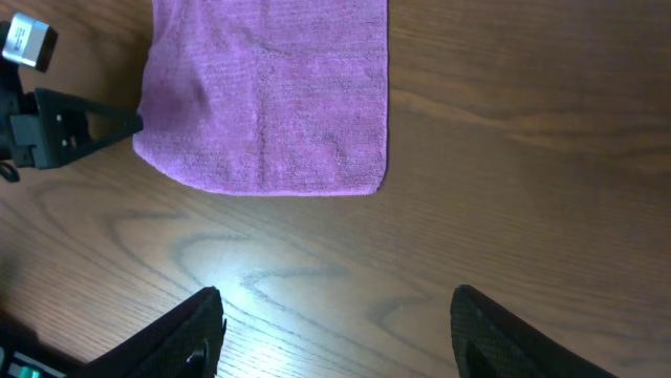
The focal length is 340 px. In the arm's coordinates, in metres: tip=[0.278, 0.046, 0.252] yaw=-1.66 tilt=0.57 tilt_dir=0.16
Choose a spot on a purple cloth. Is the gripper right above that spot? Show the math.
Purple cloth: pixel (264, 103)
Going straight down, the gripper lands at: (372, 251)
Gap right in the picture ≈ -0.119 m
Gap up in the picture ≈ 0.162 m
Picture right, in the arm's axes = (cos(yaw), sin(yaw)) = (cos(-1.66), sin(-1.66)) = (-0.089, -0.996)
Picture up, in the arm's axes = (-sin(yaw), cos(yaw)) = (0.996, -0.089)
Move = gap right · picture right + gap up · picture up = -0.119 · (-0.089, -0.996) + 0.162 · (0.996, -0.089) = (0.172, 0.104) m
New position = tip + move = (0.278, 0.046) + (0.172, 0.104) = (0.450, 0.150) m
Length of the move = √(0.172² + 0.104²) = 0.201 m
Lined up (within 0.02 m)? 0.201 ≥ 0.02, so no
